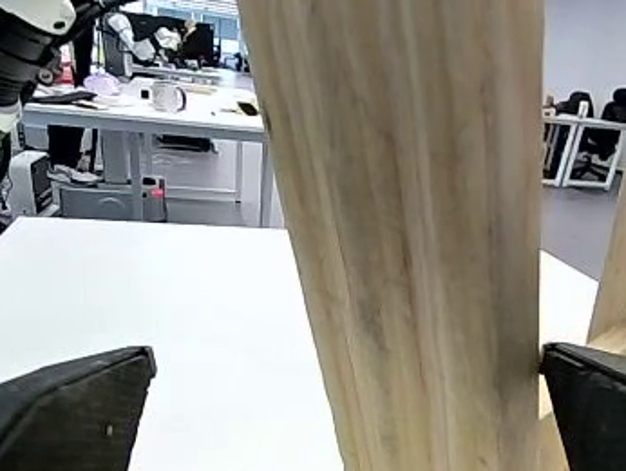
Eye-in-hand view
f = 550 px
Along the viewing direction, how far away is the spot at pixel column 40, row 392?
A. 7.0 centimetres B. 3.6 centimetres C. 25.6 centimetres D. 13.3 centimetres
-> A
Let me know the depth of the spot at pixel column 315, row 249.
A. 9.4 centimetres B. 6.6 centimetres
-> A
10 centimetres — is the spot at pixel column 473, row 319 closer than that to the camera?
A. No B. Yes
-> B
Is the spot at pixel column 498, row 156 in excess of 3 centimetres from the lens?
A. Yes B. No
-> A
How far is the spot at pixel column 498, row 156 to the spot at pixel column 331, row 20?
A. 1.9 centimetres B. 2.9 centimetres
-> B
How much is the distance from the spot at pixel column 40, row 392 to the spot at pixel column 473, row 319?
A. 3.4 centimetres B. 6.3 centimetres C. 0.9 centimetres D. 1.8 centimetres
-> B
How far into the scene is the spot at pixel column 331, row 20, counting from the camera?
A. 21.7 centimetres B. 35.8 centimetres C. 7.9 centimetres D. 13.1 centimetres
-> C
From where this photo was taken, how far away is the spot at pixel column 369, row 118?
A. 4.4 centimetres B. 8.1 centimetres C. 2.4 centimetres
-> B
